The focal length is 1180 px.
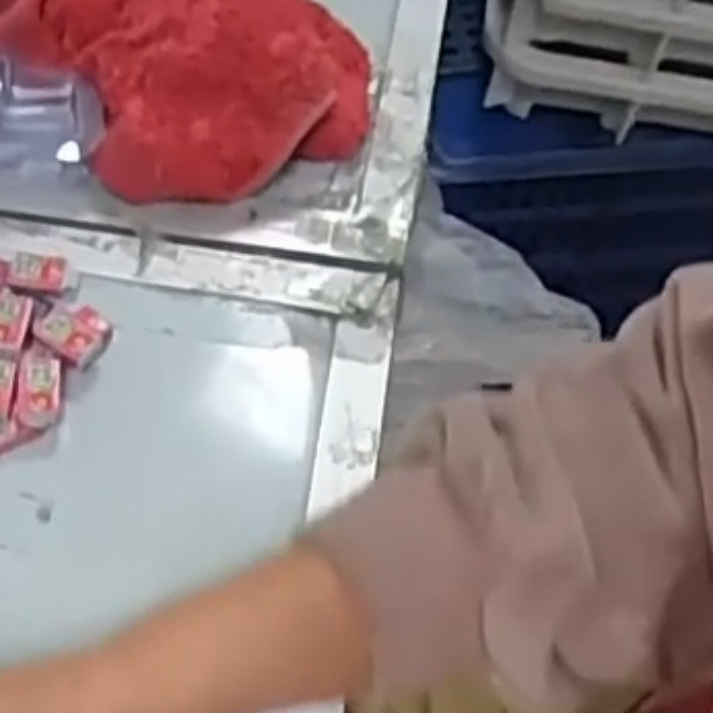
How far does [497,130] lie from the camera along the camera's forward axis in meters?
0.913

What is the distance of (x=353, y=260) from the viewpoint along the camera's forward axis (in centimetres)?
53.2

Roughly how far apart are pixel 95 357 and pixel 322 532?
0.175 metres

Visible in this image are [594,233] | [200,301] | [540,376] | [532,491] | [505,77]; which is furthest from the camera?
[594,233]

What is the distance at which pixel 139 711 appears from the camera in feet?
1.000

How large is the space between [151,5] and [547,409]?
0.294 metres

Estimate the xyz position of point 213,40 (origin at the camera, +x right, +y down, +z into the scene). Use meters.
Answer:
(-0.064, -0.140, 0.527)

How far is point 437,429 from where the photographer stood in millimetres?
365

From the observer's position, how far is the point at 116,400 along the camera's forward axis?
485 millimetres

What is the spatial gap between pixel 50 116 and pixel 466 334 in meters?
0.236

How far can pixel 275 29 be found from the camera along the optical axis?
52.9cm

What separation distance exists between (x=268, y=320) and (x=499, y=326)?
16.3 cm

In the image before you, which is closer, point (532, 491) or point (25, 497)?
point (532, 491)

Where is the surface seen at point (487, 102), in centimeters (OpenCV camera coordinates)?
(9.5, -18.9, 90.7)

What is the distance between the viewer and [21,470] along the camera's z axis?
45.6 centimetres

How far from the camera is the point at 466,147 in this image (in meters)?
0.899

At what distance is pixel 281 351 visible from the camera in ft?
1.632

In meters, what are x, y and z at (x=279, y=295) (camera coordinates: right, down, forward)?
(-0.034, -0.027, 0.519)

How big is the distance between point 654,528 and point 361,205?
244 millimetres

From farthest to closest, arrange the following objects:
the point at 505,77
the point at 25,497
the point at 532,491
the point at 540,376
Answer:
the point at 505,77, the point at 25,497, the point at 540,376, the point at 532,491

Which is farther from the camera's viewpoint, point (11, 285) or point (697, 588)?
point (11, 285)

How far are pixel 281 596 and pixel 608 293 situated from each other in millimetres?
749

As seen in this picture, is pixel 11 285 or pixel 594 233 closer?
pixel 11 285
